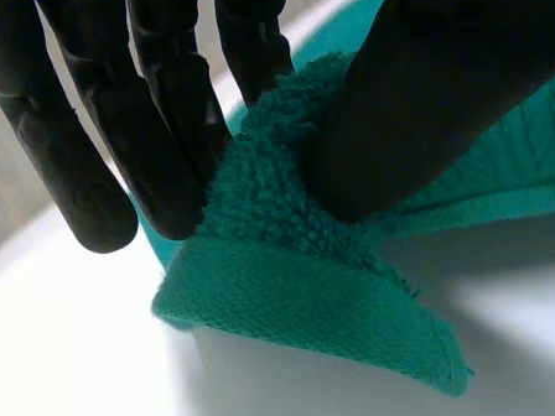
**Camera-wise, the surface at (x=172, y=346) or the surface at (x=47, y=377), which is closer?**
the surface at (x=172, y=346)

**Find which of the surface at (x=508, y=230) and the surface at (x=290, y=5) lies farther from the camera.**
The surface at (x=290, y=5) lies farther out.

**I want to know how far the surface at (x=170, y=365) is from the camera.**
About 7.9 inches from the camera.

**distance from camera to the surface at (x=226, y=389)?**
I'd say 6.7 inches.

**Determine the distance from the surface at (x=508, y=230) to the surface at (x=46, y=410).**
About 8.7 inches, straight-line.

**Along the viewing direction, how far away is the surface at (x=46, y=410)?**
Looks like 9.0 inches.

